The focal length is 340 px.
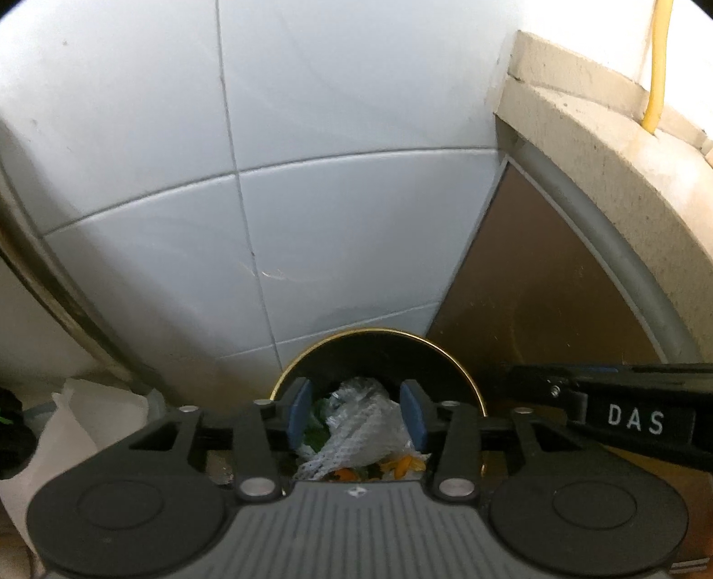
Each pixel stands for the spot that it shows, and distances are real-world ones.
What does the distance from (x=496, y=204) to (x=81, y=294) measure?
1.250ft

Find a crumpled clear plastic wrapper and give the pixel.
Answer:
[358, 420]

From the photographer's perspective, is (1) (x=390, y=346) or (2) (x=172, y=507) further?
(1) (x=390, y=346)

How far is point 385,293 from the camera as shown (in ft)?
1.256

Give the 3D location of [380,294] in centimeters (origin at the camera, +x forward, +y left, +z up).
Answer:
(38.0, -2.7, -0.6)

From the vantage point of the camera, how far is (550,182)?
0.725ft

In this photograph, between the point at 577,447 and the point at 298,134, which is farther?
the point at 298,134

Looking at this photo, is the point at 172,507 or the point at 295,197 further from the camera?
the point at 295,197

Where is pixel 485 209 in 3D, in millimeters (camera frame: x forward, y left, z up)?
(313, -127, 80)

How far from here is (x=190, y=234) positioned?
0.756ft

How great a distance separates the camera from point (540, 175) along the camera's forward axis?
22.8 cm

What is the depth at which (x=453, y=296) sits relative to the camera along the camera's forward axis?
39.8cm

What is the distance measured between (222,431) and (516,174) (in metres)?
0.285

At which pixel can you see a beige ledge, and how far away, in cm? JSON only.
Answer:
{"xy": [604, 143], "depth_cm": 15.0}

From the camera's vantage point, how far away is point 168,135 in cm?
16.8

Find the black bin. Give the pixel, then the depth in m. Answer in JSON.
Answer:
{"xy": [377, 352], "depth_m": 0.374}

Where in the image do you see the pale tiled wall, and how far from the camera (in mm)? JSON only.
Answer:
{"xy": [172, 220], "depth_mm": 215}

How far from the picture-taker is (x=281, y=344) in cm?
38.7

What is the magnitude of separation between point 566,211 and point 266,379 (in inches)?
15.63

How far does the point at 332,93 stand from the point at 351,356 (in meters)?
0.271

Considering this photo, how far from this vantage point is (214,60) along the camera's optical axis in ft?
0.475
